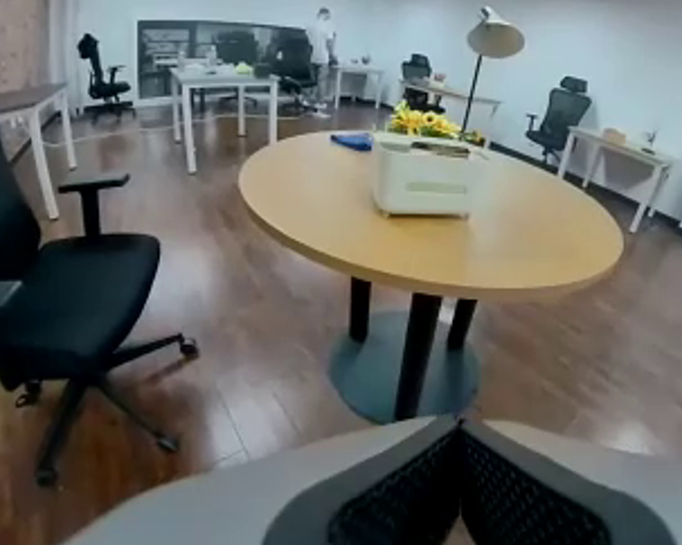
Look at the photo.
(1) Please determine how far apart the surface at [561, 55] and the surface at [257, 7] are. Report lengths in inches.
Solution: 184 inches.
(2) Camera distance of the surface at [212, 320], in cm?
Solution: 147 centimetres.
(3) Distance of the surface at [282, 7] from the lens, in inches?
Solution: 190 inches.
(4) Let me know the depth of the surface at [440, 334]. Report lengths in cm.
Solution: 139 centimetres.
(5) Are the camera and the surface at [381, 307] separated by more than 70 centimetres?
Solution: Yes.
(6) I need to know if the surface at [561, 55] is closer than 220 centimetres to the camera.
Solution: No.
